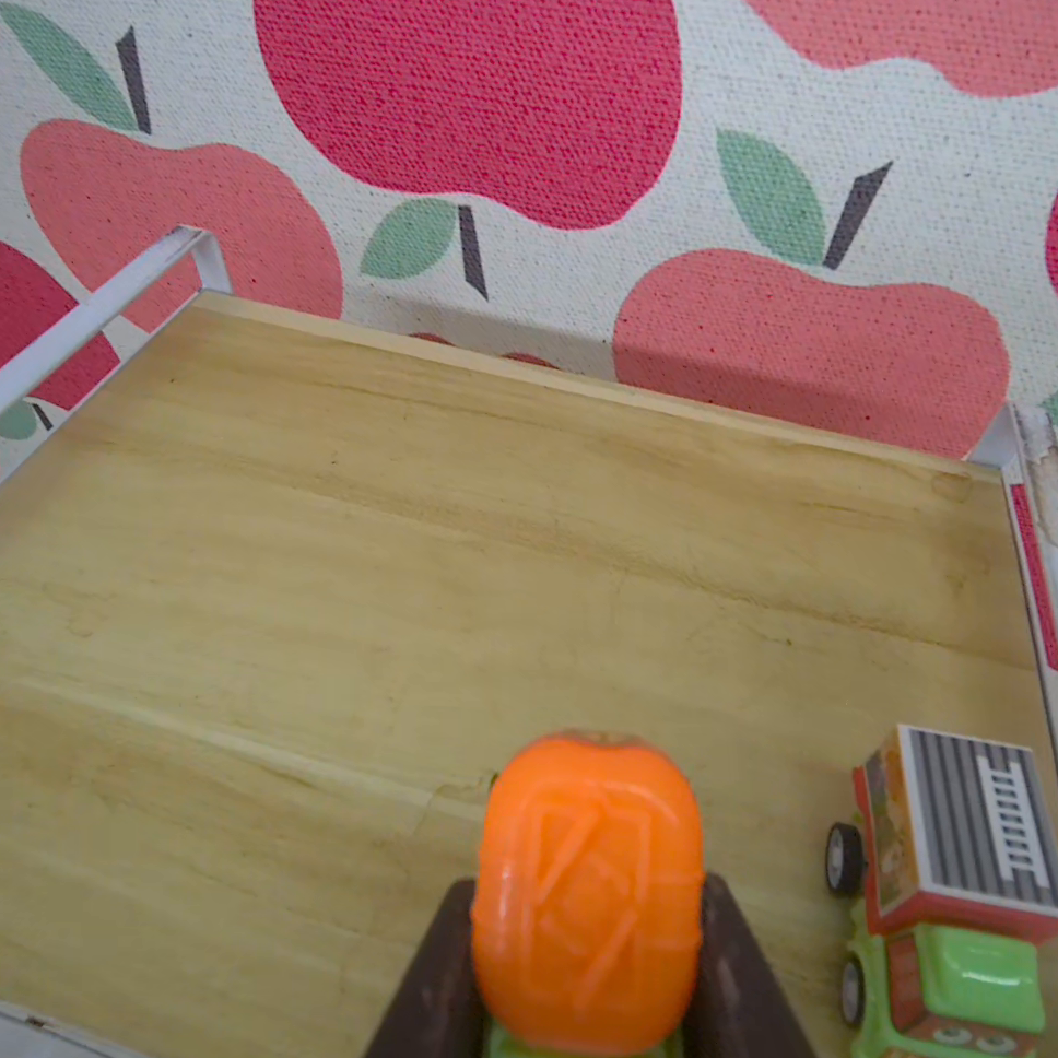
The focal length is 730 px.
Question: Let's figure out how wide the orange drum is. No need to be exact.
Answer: 2 centimetres

